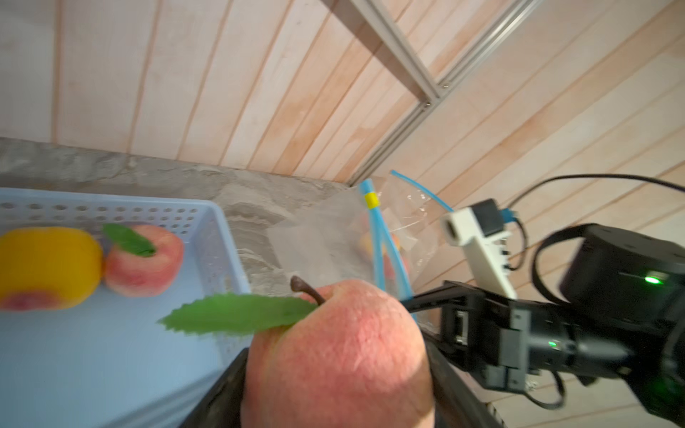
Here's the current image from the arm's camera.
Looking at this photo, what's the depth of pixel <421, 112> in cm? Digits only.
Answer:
68.7
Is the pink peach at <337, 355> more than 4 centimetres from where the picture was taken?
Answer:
Yes
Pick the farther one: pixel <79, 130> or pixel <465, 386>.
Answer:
pixel <79, 130>
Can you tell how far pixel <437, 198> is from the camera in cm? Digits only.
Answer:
70.0
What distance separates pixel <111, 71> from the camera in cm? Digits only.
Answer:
29.3
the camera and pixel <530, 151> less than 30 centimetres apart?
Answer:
No
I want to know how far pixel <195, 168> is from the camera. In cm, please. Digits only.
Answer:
44.7
